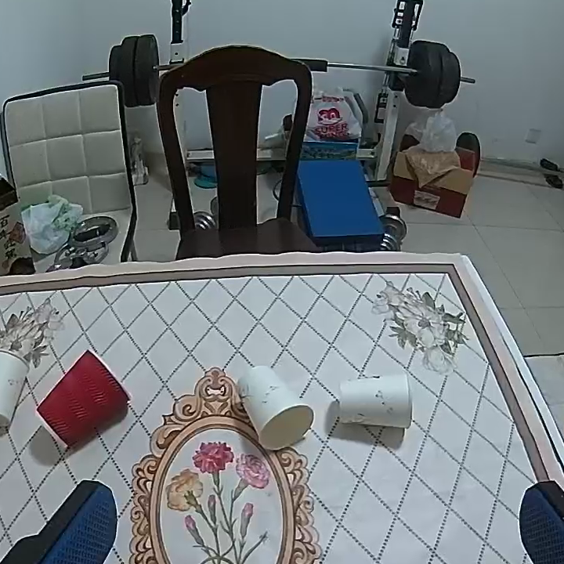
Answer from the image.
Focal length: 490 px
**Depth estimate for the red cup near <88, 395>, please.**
About 53.9 cm

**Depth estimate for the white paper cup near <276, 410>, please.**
About 55.0 cm

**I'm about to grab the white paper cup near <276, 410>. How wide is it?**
About 6.0 cm

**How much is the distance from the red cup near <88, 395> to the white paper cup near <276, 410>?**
About 23.1 cm

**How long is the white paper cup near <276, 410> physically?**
About 10.3 cm

